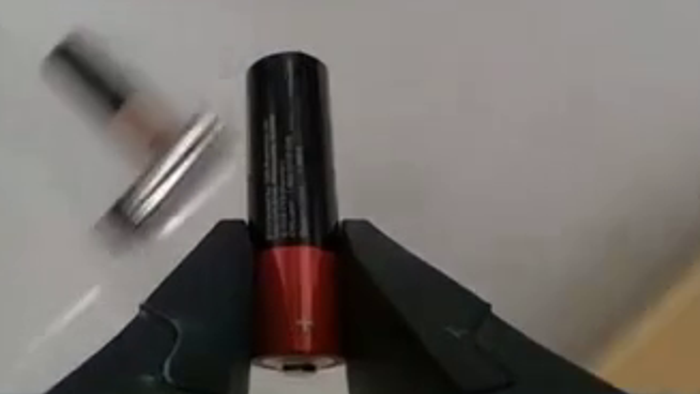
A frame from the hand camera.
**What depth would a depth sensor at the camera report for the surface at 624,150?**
225 millimeters

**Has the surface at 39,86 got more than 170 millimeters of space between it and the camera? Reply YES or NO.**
YES

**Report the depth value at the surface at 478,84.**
227 millimeters

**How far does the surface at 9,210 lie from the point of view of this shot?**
229 millimeters

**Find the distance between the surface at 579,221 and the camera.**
226 millimeters

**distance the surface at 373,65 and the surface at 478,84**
33 millimeters

